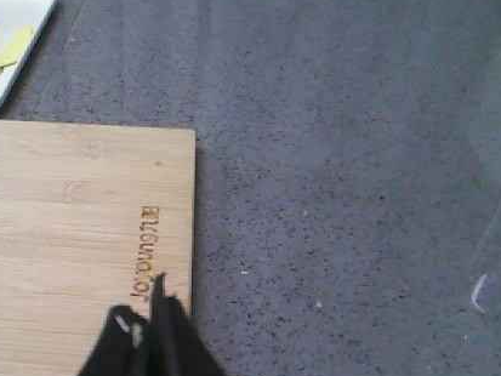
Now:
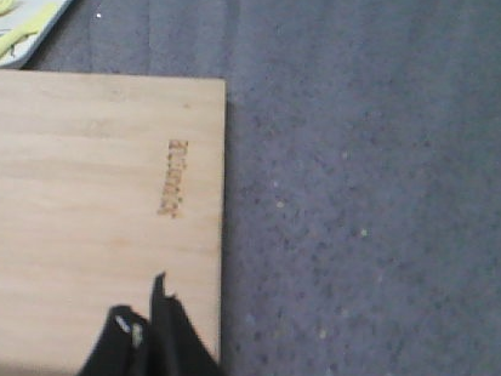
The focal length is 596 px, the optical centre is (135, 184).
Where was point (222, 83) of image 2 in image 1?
[192, 133]
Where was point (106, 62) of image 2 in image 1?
[80, 99]
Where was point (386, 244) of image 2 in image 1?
[339, 316]
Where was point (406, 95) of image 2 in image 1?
[366, 138]
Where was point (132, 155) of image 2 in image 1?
[108, 226]
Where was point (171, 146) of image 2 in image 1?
[144, 213]
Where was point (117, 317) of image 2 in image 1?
on the gripper
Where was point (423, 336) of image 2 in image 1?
out of view
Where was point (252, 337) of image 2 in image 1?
out of view
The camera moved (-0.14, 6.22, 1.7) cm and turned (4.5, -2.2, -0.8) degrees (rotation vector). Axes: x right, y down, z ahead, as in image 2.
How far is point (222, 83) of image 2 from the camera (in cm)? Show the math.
In image 1: (192, 133)
Lens distortion: small
Corrected for the turn = (192, 133) rotated by (-4.5, 2.2, 0.8) degrees = (215, 181)
Parallax in y = 181 − 83 = 98 px
Pixels from centre = 181 − 184 = -3 px
Depth = (focal length × move down − pixels from centre × move ahead) ÷ parallax = (596 × 6.22 − (-3) × 1.7) ÷ 98 = (3707.12 − (-5.1)) ÷ 98 = 3712.22 ÷ 98 = 37.9 cm
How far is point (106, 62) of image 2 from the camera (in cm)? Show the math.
In image 1: (80, 99)
Lens distortion: small
Corrected for the turn = (80, 99) rotated by (-4.5, 2.2, 0.8) degrees = (104, 146)
Parallax in y = 146 − 62 = 84 px
Pixels from centre = 146 − 184 = -38 px
Depth = (focal length × move down − pixels from centre × move ahead) ÷ parallax = (596 × 6.22 − (-38) × 1.7) ÷ 84 = (3707.12 − (-64.6)) ÷ 84 = 3771.72 ÷ 84 = 44.9 cm
